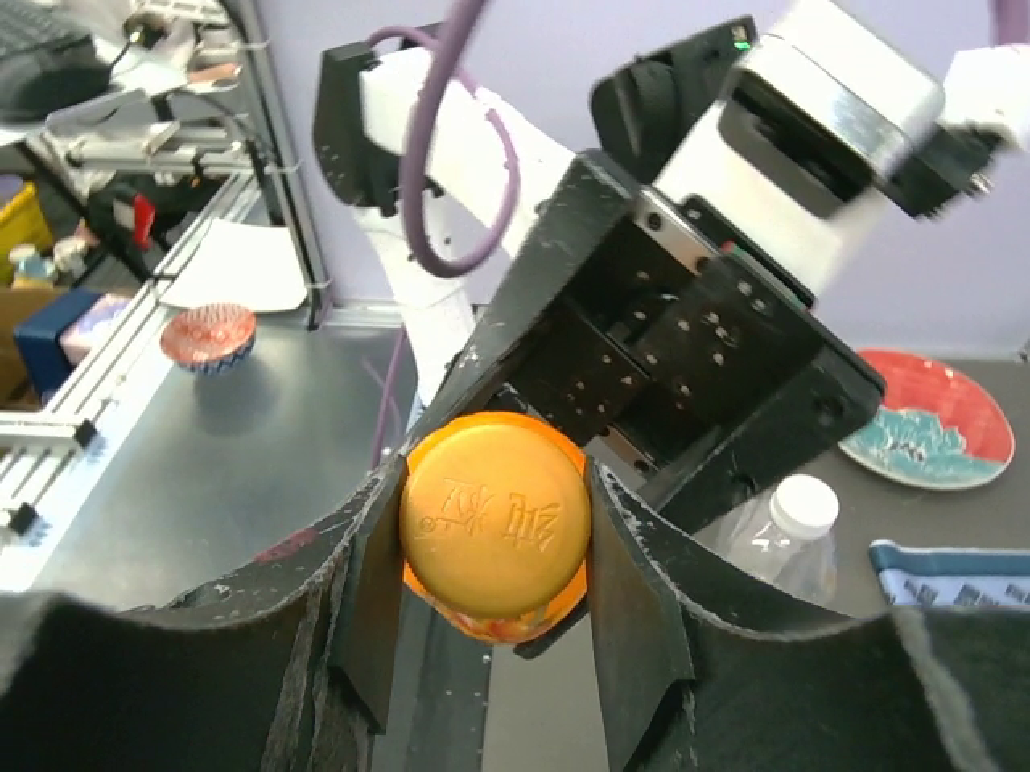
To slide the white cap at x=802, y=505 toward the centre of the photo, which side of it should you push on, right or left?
right

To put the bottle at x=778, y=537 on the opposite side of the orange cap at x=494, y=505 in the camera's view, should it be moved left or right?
left

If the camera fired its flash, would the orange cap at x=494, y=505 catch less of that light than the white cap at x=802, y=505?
no

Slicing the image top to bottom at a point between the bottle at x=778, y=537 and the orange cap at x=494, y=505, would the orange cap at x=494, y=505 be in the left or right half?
left

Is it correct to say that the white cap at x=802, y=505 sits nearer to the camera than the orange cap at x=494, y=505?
no

